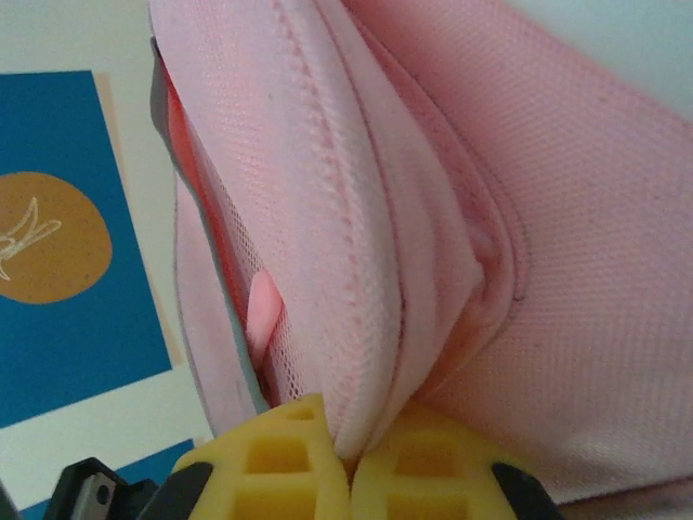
camera-to-spot at pixel <366, 346> distance: 2.4 in
the spot at pixel <366, 346> to the spot at pixel <553, 202> straight line: 1.5 in
farther item, the spot at pixel <378, 156> vs the spot at pixel <20, 368>: the spot at pixel <20, 368>
